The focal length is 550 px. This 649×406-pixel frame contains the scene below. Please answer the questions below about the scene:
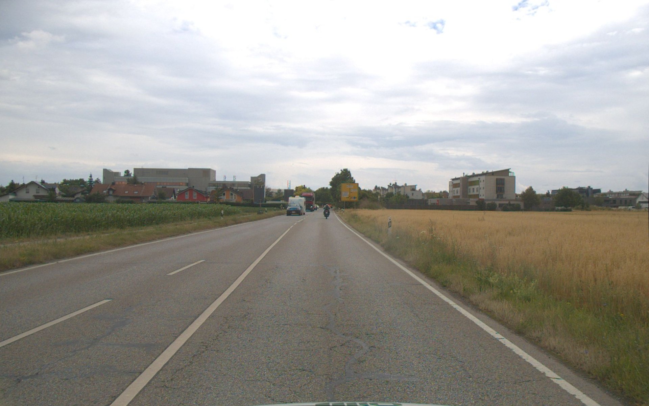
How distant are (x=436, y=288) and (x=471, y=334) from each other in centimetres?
385

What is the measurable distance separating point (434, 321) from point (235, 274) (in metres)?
5.57

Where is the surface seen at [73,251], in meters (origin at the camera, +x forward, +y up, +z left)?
(15.97, -1.43, 7.50)

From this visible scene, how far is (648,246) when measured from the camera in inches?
388

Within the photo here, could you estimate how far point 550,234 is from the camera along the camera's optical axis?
14.1 m

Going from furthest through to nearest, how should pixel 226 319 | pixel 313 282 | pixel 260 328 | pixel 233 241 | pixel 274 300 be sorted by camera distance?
pixel 233 241 > pixel 313 282 > pixel 274 300 > pixel 226 319 > pixel 260 328

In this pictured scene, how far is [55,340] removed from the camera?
6.10 metres

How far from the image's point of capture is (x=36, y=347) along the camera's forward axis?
5781mm

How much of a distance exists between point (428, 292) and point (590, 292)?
2795mm

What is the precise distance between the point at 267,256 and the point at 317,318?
8485 mm

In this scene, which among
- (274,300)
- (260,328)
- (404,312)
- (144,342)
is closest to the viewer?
(144,342)

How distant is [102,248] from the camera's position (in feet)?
59.0

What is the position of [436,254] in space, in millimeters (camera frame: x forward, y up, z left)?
(14009, -1329, -2748)

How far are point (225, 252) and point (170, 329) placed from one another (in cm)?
1034

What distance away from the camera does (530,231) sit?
15.7 m

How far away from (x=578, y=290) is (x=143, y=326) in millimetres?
5833

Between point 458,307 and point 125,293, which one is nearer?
point 458,307

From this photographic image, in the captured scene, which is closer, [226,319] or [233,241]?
[226,319]

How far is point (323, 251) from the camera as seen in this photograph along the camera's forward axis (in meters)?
18.1

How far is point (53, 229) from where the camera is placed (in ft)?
91.6

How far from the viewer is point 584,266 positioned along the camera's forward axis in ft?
29.1

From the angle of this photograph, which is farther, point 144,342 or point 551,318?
point 551,318

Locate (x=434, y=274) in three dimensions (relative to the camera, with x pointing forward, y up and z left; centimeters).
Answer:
(1220, -158, -234)
